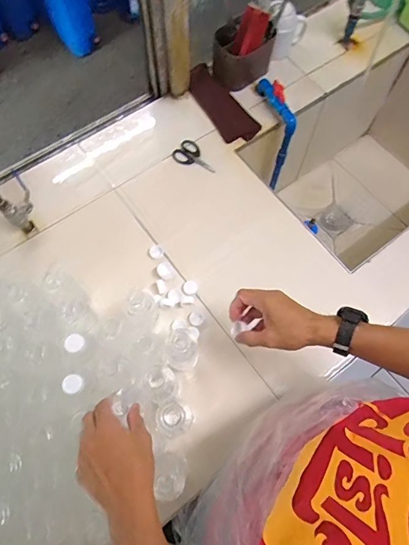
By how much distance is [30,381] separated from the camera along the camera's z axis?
54.3 centimetres

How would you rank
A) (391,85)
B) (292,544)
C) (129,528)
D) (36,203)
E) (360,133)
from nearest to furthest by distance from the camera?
(292,544) → (129,528) → (36,203) → (391,85) → (360,133)

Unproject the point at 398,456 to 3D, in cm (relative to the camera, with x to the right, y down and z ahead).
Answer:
(15.0, 14.2, 29.0)

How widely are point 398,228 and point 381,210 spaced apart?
86 mm

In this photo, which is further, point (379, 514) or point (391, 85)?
point (391, 85)

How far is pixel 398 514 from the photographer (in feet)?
0.860

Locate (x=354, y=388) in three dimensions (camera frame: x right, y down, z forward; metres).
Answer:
(0.217, 0.167, 0.542)

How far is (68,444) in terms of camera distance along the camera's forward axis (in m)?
0.513

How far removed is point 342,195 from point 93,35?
76.88 inches

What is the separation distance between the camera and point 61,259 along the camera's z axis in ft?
2.633

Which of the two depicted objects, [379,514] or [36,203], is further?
[36,203]

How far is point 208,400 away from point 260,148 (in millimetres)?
641

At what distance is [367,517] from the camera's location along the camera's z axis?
0.282 m

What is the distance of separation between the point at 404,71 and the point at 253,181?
71.9cm

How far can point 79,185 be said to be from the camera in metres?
0.861

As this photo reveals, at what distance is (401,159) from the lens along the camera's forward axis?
1404 millimetres

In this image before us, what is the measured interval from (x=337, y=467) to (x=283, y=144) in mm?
833

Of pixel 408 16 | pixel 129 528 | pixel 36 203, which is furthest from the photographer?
pixel 408 16

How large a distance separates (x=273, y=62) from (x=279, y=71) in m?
0.027

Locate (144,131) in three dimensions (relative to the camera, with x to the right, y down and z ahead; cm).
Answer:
(-14.7, -34.3, 91.4)

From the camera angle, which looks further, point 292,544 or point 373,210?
point 373,210

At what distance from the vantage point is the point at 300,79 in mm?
1010

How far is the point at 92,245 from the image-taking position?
0.821 m
